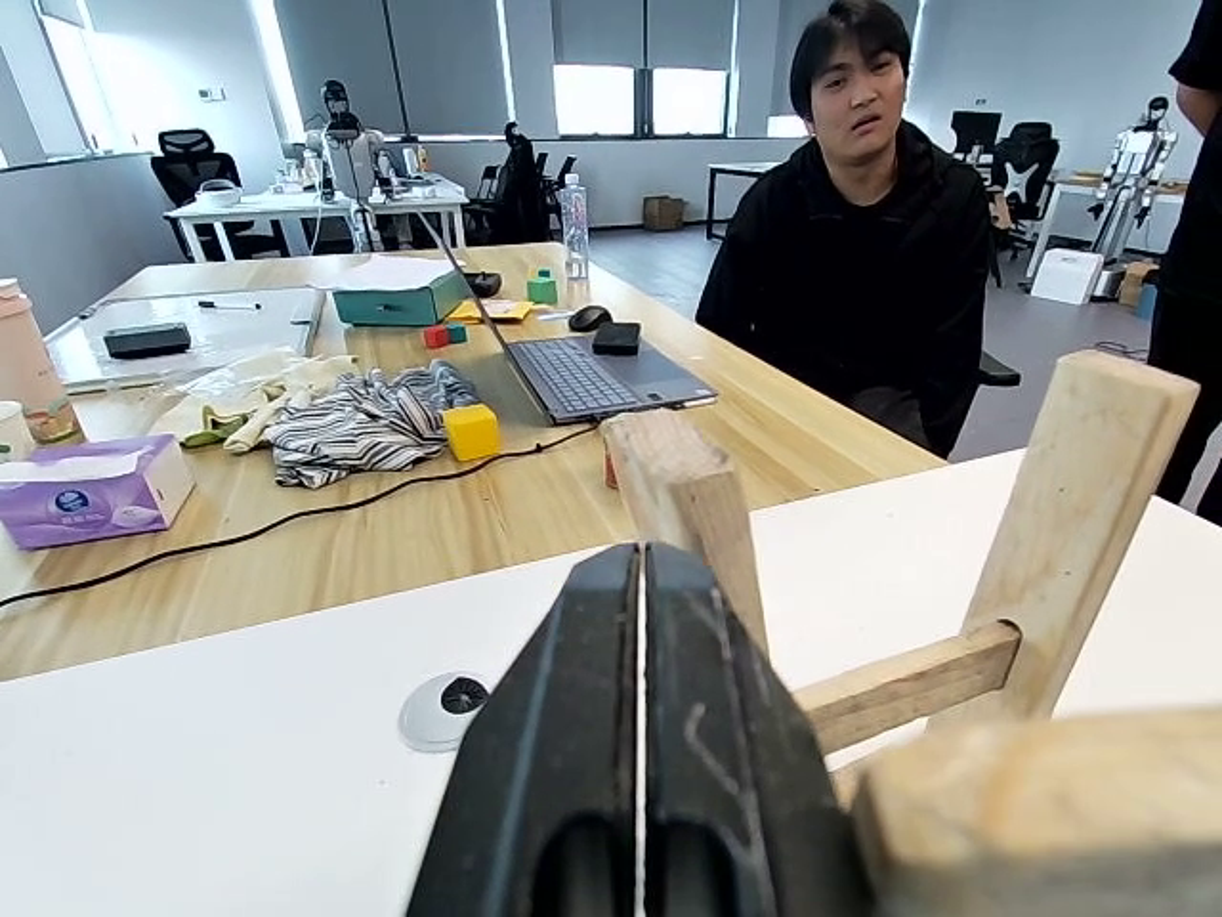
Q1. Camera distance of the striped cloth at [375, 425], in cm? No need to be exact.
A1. 65 centimetres

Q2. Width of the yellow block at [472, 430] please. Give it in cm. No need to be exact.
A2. 5 centimetres

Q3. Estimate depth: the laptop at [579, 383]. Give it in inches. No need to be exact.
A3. 32 inches

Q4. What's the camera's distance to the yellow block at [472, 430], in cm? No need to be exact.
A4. 64 centimetres

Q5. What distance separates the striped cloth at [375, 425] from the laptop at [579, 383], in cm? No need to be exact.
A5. 28 centimetres

